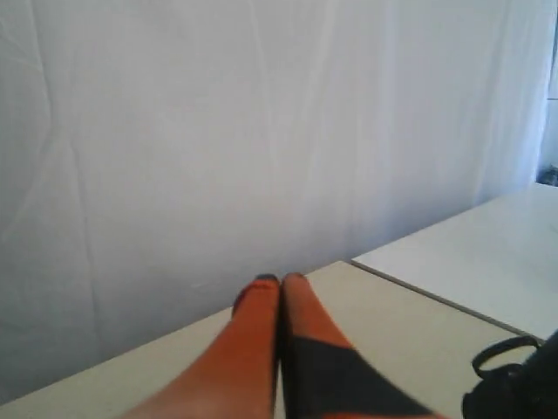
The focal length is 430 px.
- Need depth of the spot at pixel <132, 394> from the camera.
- about 24.8in
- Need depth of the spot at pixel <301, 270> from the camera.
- about 45.0in
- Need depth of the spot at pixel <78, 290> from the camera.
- about 29.7in
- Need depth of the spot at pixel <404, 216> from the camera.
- about 56.0in
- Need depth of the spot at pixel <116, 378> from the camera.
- about 26.0in
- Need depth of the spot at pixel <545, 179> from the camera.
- about 82.5in
